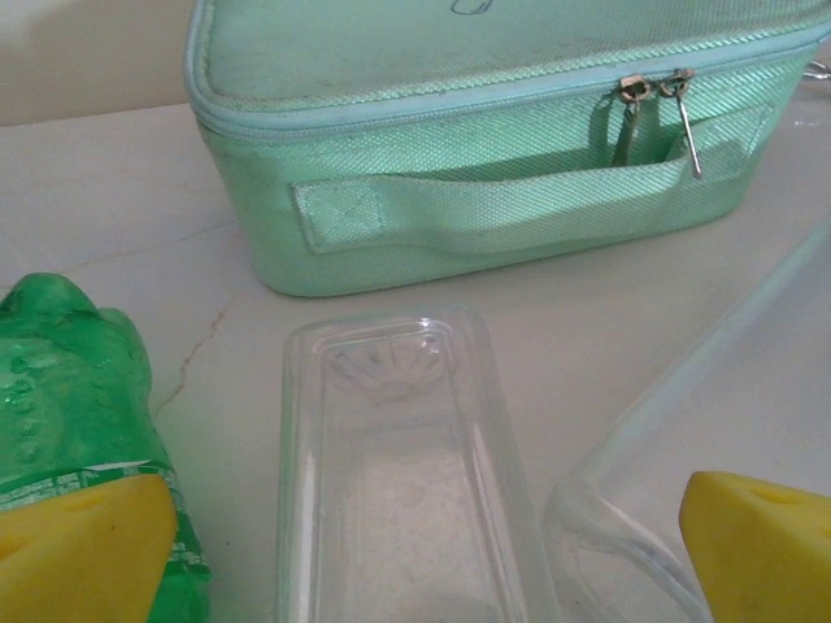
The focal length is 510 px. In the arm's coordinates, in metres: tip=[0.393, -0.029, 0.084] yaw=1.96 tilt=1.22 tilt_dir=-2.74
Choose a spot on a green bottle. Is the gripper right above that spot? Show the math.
Green bottle: at (65, 390)
Going straight down, the gripper lands at: (438, 606)
Error right in the picture: about -0.097 m
Error up in the picture: about 0.039 m
Picture right, in the arm's axes = (cos(yaw), sin(yaw)) = (cos(1.96), sin(1.96)) = (-0.379, 0.925)
Picture up, in the arm's axes = (-sin(yaw), cos(yaw)) = (-0.925, -0.379)
Move = error right * picture right + error up * picture up = -0.097 * (-0.379, 0.925) + 0.039 * (-0.925, -0.379) = (0.001, -0.105) m
Target = tip + move = (0.393, -0.029) + (0.001, -0.105) = (0.394, -0.134) m
Length of the move = sqrt(0.001^2 + (-0.105)^2) = 0.105 m
Lined up (within 0.02 m)? 0.105 >= 0.02, so no
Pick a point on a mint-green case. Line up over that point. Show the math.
Mint-green case: at (481, 170)
Going straight down, the gripper lands at: (438, 606)
Error right in the picture: about 0.022 m
Error up in the picture: about 0.122 m
Picture right, in the arm's axes = (cos(yaw), sin(yaw)) = (cos(1.96), sin(1.96)) = (-0.379, 0.925)
Picture up, in the arm's axes = (-sin(yaw), cos(yaw)) = (-0.925, -0.379)
Move = error right * picture right + error up * picture up = 0.022 * (-0.379, 0.925) + 0.122 * (-0.925, -0.379) = (-0.121, -0.026) m
Target = tip + move = (0.393, -0.029) + (-0.121, -0.026) = (0.272, -0.055) m
Length of the move = sqrt((-0.121)^2 + (-0.026)^2) = 0.124 m
Lined up already (within 0.02 m)? 0.124 >= 0.02, so no
